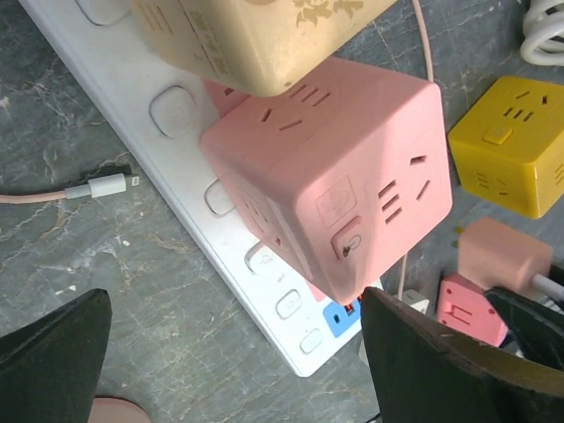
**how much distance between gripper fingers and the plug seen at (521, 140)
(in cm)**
21.5 cm

